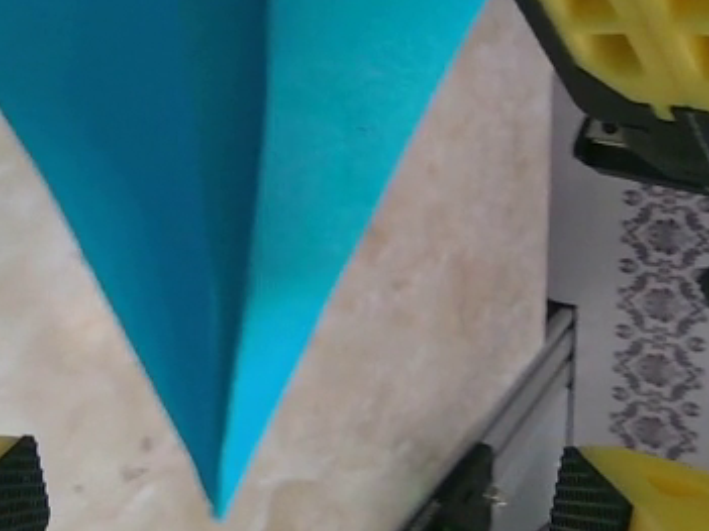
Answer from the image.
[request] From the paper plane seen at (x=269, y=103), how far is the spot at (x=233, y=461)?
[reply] About 5.6 cm.
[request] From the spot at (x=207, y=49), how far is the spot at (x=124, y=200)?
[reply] About 2.5 cm.
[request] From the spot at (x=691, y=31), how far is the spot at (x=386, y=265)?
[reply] About 28.1 cm.
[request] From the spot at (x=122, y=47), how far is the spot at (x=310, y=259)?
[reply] About 3.7 cm.
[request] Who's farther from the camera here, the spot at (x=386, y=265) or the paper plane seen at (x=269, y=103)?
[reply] The spot at (x=386, y=265).
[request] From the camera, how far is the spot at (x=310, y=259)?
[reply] About 10.8 cm.
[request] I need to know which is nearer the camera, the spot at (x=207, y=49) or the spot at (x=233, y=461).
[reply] The spot at (x=207, y=49).
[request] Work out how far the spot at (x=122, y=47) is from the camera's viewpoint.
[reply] About 9.7 cm.
